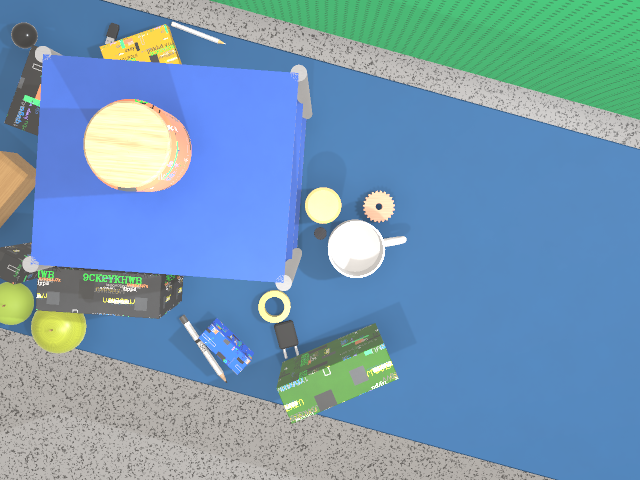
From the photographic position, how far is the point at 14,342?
245.1 centimetres

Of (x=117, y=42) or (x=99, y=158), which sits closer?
(x=99, y=158)

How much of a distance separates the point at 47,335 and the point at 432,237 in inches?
24.26

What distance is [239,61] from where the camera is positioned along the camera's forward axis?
5.047ft

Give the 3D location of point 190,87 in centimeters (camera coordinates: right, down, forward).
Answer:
(-13.6, -16.0, 102.4)

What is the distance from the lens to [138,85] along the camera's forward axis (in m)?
1.024

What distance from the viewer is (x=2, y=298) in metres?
1.495

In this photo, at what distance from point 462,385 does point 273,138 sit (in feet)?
2.270

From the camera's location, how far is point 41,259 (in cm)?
103.3

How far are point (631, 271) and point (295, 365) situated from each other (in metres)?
0.557

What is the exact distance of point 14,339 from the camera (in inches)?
96.47

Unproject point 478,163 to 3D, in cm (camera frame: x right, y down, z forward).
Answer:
(25.1, -12.1, 154.5)

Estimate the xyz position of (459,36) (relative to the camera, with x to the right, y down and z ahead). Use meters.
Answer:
(0.287, -0.419, 2.004)

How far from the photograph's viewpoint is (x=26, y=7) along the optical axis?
153.5cm

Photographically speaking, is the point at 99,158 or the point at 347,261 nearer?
the point at 99,158

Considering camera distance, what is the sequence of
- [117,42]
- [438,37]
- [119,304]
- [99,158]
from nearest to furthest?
1. [99,158]
2. [119,304]
3. [117,42]
4. [438,37]

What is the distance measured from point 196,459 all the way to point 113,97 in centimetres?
160.5

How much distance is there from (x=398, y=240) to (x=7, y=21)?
705mm

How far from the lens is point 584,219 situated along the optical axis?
1.548 m

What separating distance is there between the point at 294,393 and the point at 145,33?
0.601 meters

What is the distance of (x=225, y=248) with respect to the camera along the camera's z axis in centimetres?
103.2

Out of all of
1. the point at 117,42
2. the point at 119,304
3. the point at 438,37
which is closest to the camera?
the point at 119,304

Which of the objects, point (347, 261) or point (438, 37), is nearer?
point (347, 261)
